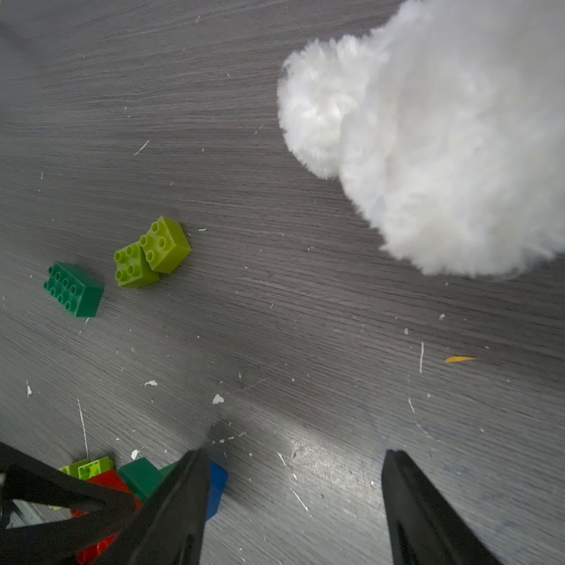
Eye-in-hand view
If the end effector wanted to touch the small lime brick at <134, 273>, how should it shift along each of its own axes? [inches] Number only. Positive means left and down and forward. +5.7, +1.0, +7.3
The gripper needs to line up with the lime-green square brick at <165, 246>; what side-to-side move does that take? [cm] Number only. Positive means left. +11.4
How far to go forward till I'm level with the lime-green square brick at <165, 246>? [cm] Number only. 18.2
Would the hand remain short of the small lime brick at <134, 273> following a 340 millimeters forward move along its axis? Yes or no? no
